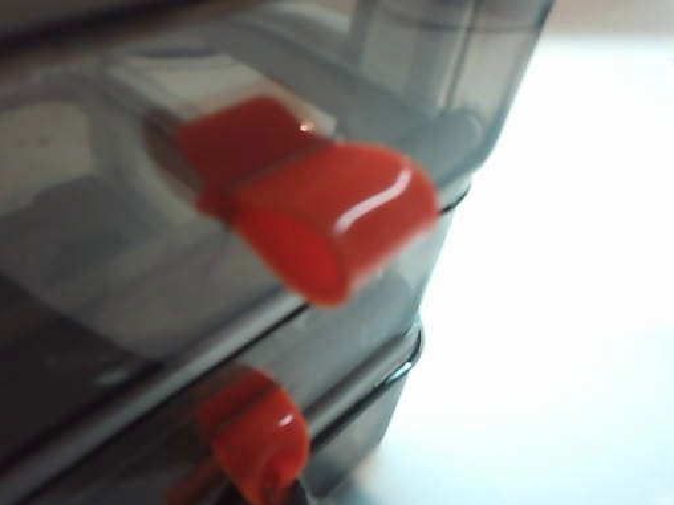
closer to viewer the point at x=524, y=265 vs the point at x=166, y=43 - The point at x=166, y=43.
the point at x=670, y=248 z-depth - 26 cm.
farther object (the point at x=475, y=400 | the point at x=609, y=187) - The point at x=609, y=187.
